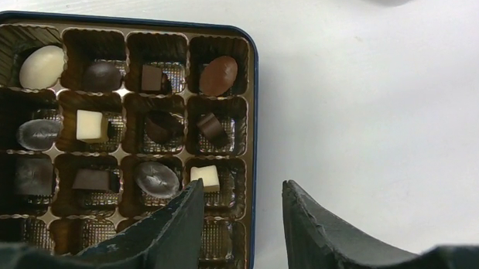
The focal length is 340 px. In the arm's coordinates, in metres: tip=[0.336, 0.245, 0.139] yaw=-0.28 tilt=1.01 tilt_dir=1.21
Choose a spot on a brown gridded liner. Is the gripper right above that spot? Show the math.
Brown gridded liner: at (57, 223)
Going straight down, the gripper lands at: (225, 186)
Offset right in the image ~ -0.111 m
Offset up in the image ~ -0.024 m
Image right, in the arm's axes = (cos(yaw), sin(yaw)) = (cos(-0.28), sin(-0.28)) = (0.961, -0.276)
Image up, in the arm's axes = (-sin(yaw), cos(yaw)) = (0.276, 0.961)
Move = offset right * image right + offset up * image up = -0.111 * (0.961, -0.276) + (-0.024) * (0.276, 0.961) = (-0.113, 0.008) m
New position = tip + move = (0.336, 0.245) + (-0.113, 0.008) = (0.223, 0.253) m
Length of the move = sqrt((-0.113)**2 + 0.008**2) = 0.113 m
Lined up (within 0.02 m)? 0.113 >= 0.02, so no
